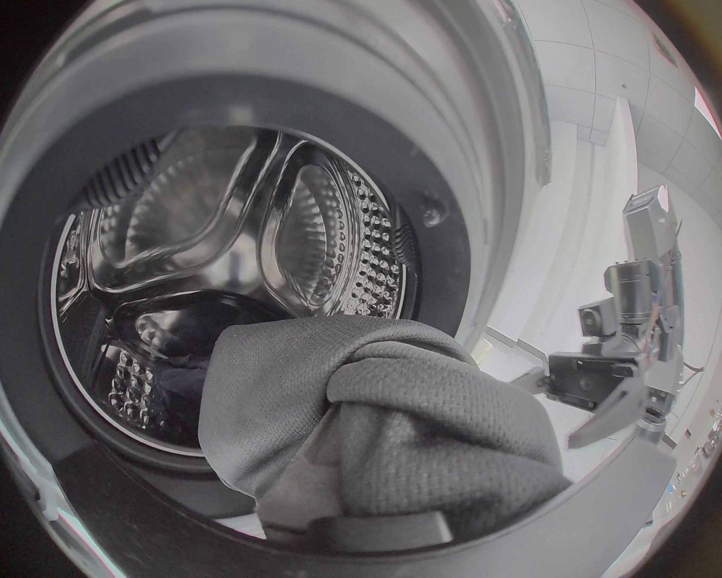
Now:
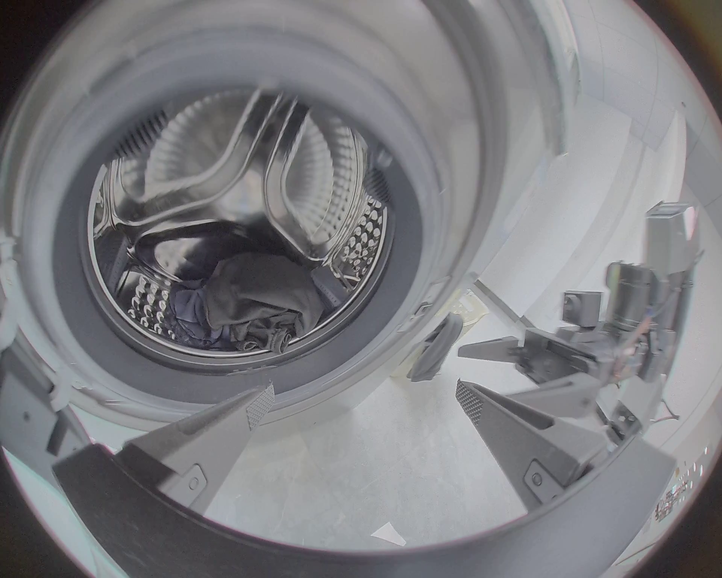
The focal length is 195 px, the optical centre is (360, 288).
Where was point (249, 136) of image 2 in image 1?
[238, 200]
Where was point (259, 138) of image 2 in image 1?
[250, 201]
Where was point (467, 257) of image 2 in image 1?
[489, 301]
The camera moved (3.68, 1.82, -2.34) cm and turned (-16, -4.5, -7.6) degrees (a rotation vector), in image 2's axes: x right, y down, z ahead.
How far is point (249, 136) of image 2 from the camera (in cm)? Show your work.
Same point in image 1: (238, 200)
Lens distortion: too large to triangulate
Depth by eye ≈ 22.5 cm
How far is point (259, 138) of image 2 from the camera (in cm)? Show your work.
Same point in image 1: (250, 201)
Lens distortion: too large to triangulate
Depth by eye ≈ 23.4 cm
